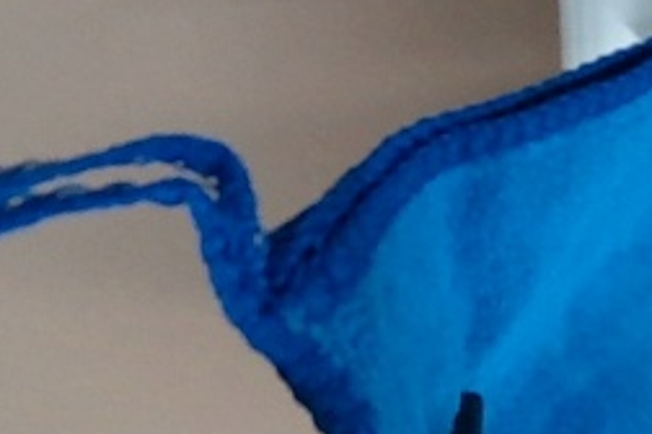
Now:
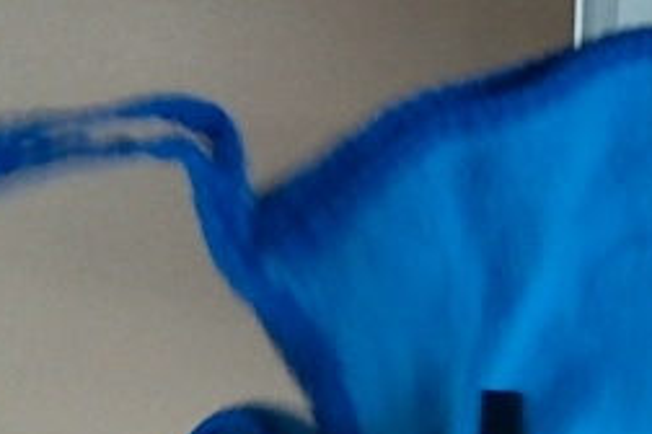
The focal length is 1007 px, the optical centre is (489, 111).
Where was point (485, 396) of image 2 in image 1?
on the gripper
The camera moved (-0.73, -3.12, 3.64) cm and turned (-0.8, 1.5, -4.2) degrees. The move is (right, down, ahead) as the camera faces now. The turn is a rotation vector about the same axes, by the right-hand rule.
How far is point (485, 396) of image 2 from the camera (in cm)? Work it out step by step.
In image 1: it moves with the camera, so can't triangulate
Depth: about 15.8 cm
